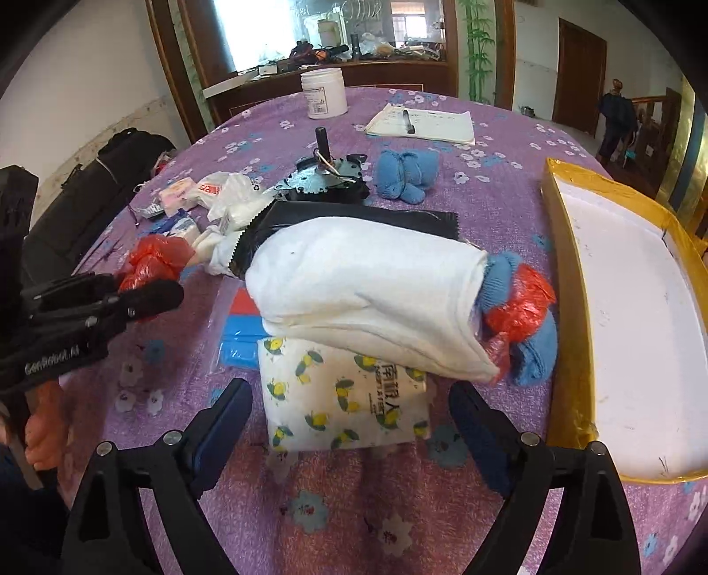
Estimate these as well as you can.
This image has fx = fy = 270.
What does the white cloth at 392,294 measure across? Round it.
6 cm
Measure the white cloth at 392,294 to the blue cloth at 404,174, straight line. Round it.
17 cm
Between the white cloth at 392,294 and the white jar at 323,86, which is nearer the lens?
the white cloth
